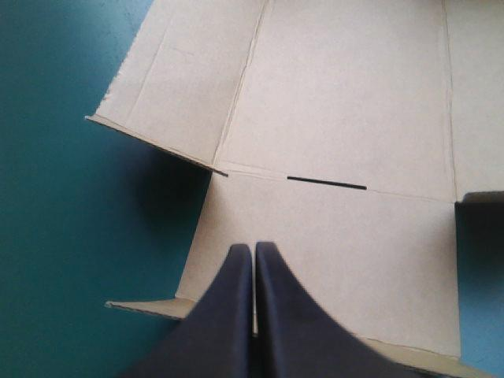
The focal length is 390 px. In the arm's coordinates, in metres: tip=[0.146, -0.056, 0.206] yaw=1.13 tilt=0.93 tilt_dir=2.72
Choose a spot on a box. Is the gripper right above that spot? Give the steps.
Box: pixel (339, 94)
Spot straight below the gripper: (261, 344)
Error right in the image ~ 0.075 m
Error up in the image ~ 0.190 m
Image right, in the arm's axes = (cos(yaw), sin(yaw)) = (cos(1.13), sin(1.13)) = (0.427, 0.904)
Image up, in the arm's axes = (-sin(yaw), cos(yaw)) = (-0.904, 0.427)
Move = error right * image right + error up * image up = 0.075 * (0.427, 0.904) + 0.190 * (-0.904, 0.427) = (-0.140, 0.149) m
Goal = tip + move = (0.146, -0.056) + (-0.140, 0.149) = (0.006, 0.093) m
Distance to move = sqrt((-0.140)**2 + 0.149**2) = 0.204 m
Lined up (within 0.02 m)? 0.204 >= 0.02, so no
